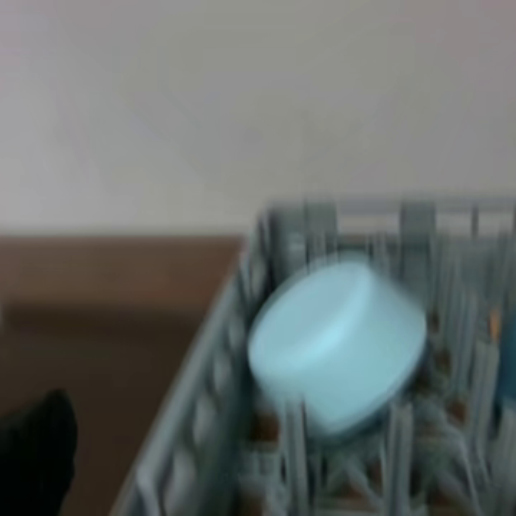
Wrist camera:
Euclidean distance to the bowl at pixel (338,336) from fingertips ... 0.157 meters
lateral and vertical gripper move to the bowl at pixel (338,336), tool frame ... right 0.025 meters / down 0.072 meters
